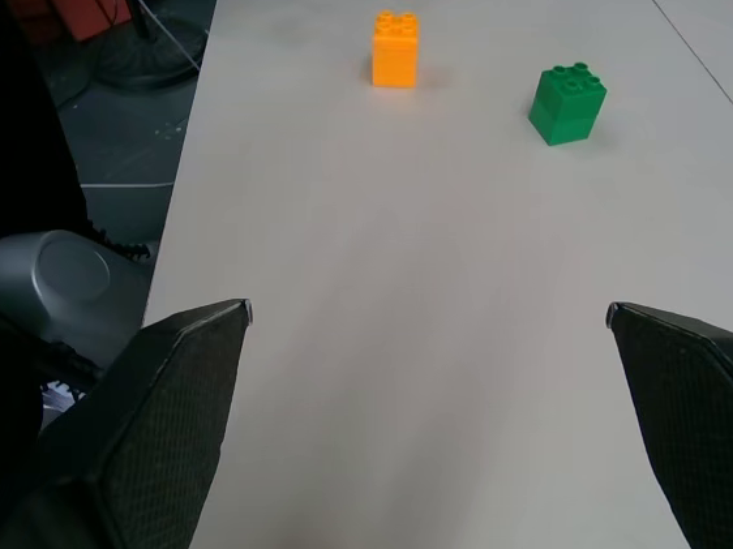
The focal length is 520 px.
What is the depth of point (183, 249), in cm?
27.2
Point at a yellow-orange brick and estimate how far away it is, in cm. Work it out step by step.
Pixel: (395, 31)
Endpoints: (394, 86), (396, 16)
Span in the image = sqrt((396 - 394)^2 + (86 - 16)^2) = 70 px
Real span: about 4.5 cm
Distance from the camera = focal length * real span / span in the image = 520 * 4.5 / 70 = 33.4 cm
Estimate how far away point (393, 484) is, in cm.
20.4
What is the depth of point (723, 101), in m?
0.379
